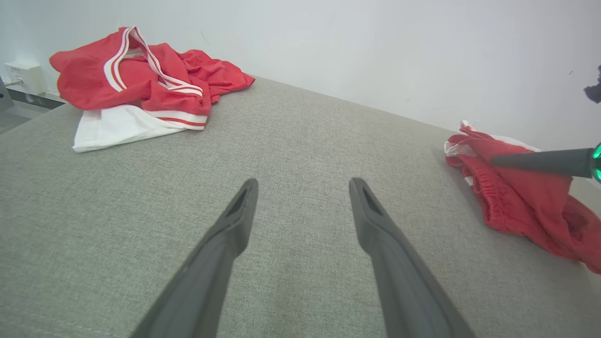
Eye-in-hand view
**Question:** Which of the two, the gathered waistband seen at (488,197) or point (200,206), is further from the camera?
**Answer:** gathered waistband seen at (488,197)

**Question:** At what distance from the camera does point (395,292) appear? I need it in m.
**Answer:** 0.063

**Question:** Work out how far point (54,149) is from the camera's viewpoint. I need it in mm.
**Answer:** 212

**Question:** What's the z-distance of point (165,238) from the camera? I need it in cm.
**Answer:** 17.9

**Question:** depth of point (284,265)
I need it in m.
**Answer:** 0.184

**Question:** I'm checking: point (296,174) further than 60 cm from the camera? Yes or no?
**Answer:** No

